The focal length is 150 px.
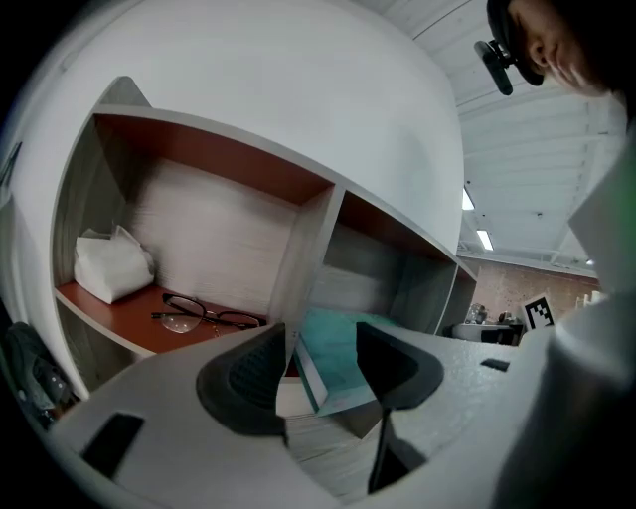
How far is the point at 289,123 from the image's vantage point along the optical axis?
0.215 meters

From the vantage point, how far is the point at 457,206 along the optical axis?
480mm

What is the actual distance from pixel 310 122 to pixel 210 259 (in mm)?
297

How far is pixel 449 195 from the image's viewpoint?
1.451 feet

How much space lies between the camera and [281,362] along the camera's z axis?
0.086m

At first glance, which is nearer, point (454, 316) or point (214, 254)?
point (214, 254)

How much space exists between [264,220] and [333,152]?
0.180 metres

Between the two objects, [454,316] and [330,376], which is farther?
[454,316]

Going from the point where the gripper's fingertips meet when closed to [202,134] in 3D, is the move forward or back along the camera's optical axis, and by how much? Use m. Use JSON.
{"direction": "back", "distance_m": 0.024}

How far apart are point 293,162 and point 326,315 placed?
0.238 meters

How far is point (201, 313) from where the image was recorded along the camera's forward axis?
0.157 m

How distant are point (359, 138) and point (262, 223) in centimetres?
26.6

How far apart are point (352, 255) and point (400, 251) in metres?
0.143

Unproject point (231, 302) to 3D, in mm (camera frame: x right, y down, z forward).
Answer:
(-147, 83, 218)

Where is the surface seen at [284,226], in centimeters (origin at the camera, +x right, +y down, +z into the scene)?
(-5.9, -4.3, 23.9)

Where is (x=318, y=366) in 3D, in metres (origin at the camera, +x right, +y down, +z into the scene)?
(-0.002, 0.109, 0.122)

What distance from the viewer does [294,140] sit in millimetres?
223

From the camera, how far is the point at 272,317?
0.630 ft

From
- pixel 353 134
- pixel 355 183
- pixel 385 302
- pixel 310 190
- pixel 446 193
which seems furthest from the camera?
pixel 446 193

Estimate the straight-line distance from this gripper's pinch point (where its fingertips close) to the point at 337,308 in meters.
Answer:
0.202

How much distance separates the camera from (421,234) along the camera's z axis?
183mm

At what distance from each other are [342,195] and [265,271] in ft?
0.569

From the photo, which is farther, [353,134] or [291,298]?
[353,134]

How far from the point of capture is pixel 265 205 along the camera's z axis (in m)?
0.222

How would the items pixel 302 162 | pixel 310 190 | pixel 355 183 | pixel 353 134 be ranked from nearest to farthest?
1. pixel 302 162
2. pixel 355 183
3. pixel 310 190
4. pixel 353 134

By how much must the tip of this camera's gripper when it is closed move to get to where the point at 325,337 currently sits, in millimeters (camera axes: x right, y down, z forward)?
(-2, 58, 69)

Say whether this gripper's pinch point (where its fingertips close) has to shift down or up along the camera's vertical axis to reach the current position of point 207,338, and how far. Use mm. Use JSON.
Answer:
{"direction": "down", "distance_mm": 44}
